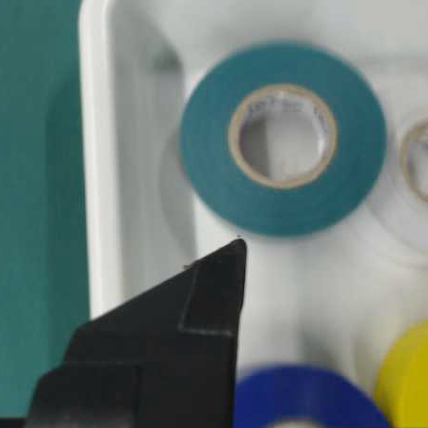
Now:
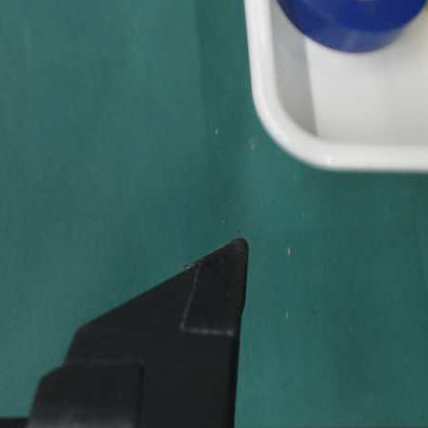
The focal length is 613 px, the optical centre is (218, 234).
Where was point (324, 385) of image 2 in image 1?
out of view
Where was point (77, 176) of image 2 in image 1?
out of view
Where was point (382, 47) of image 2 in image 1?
out of view
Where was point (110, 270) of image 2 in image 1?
out of view
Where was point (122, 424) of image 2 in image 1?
on the gripper
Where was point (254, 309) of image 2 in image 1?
out of view
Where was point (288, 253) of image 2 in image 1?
out of view
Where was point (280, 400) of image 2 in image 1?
out of view
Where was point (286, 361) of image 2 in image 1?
out of view
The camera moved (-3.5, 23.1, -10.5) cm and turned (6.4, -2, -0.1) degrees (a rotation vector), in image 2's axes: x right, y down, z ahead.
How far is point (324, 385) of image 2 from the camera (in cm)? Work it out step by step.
Match in image 1: out of view, so can't triangulate
Depth by eye ≈ 26.0 cm
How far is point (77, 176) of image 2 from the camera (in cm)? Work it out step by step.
Match in image 1: out of view, so can't triangulate
Depth by eye ≈ 26.3 cm
